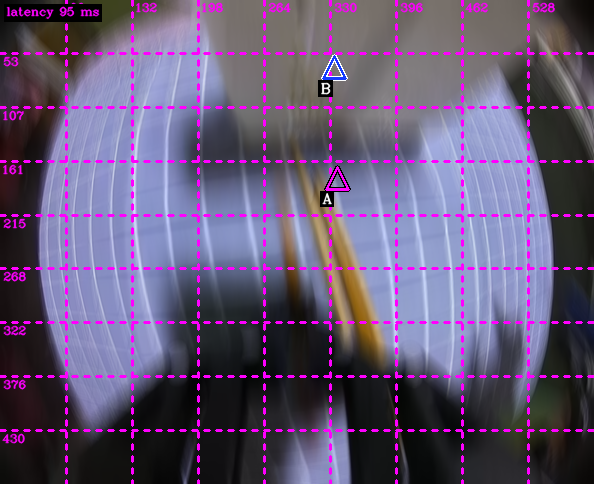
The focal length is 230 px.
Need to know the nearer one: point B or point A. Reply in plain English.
The nearer one is point B.

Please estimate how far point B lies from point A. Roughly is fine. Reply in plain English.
Best guess: 7 centimetres.

